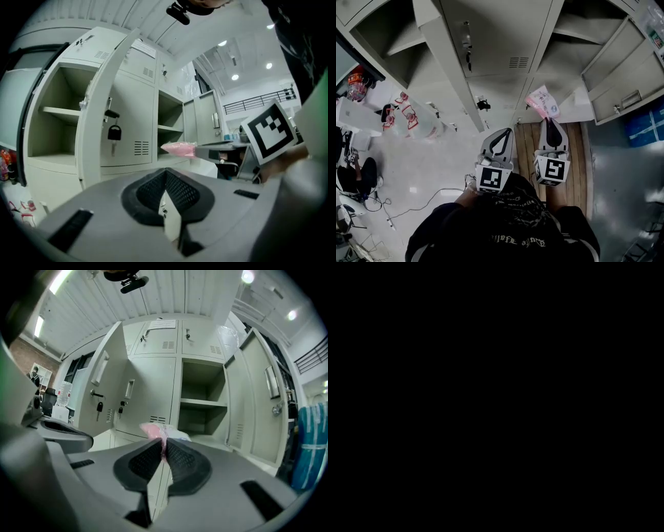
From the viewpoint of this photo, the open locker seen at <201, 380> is 624 millimetres away.
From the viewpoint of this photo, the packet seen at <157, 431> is 130 millimetres away.
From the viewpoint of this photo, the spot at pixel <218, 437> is 395 millimetres away.
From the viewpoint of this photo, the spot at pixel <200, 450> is 60 millimetres away.
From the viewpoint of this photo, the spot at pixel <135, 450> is 62 millimetres away.
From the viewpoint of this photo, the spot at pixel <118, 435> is 331 millimetres away.
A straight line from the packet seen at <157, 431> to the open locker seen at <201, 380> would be 637 millimetres long.
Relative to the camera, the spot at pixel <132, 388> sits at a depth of 374 millimetres.
